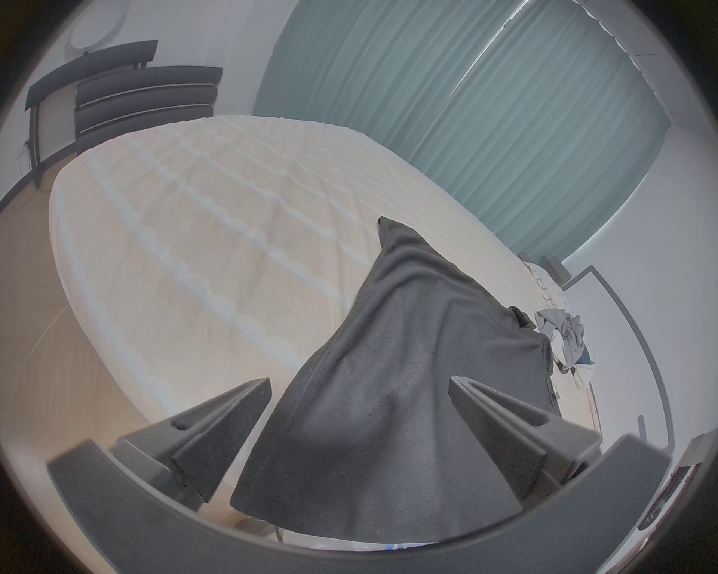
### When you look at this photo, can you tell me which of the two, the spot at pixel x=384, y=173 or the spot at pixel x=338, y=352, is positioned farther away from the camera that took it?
the spot at pixel x=384, y=173

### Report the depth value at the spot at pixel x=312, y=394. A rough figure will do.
5 inches

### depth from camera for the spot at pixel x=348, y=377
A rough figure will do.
6 inches

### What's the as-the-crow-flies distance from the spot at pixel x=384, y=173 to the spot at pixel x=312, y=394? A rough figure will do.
26 inches

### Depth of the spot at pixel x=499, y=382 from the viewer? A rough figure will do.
9 inches

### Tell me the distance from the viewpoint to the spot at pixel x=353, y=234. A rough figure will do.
11 inches

